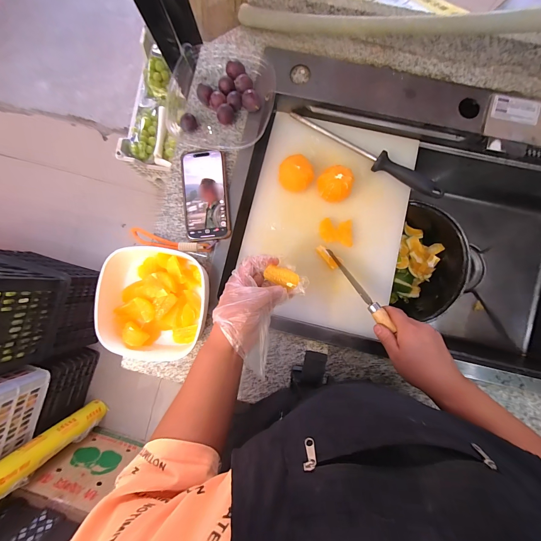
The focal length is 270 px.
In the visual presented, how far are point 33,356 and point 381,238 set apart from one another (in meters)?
1.37

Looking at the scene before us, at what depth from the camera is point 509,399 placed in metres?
0.45

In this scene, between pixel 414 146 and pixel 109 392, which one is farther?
pixel 109 392

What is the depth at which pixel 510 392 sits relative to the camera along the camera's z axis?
0.44 metres

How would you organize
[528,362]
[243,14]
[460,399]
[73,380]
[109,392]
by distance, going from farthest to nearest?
[109,392], [73,380], [528,362], [243,14], [460,399]

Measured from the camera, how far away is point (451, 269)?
2.008ft

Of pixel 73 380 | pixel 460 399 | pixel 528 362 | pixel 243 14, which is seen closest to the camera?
pixel 460 399

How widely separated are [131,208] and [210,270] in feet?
3.66

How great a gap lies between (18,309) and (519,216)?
156.4 centimetres

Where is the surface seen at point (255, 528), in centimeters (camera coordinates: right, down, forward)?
(-1.0, 16.9, 17.7)

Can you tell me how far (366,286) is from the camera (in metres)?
0.46

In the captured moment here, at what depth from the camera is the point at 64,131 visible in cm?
129.3

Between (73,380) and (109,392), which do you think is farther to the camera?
(109,392)

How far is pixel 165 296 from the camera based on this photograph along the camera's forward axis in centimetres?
43.3

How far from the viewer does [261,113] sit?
1.504 feet

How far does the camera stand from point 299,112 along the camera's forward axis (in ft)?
1.62

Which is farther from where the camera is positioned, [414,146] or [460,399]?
[414,146]

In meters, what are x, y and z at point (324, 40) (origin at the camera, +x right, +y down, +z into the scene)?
(0.090, -0.387, 0.456)

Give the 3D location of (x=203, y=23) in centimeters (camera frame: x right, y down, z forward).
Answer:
(-24.2, -89.5, 97.9)

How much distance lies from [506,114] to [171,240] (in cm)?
59.7

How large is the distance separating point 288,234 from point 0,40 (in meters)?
1.70

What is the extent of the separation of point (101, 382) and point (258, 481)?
1554mm

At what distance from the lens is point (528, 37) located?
394mm
